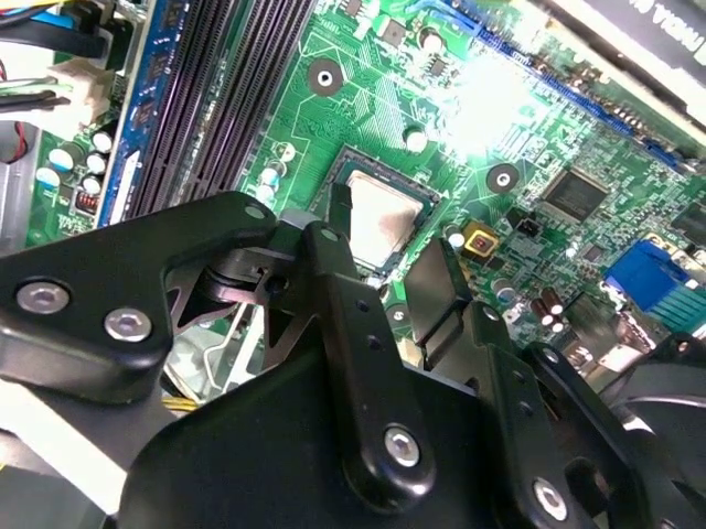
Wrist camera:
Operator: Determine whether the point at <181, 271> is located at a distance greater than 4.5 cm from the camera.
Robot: Yes
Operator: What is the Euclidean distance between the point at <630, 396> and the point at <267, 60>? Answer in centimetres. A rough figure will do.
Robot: Roughly 17 cm in a straight line.
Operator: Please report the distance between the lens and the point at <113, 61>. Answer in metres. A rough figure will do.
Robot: Around 0.12 m.
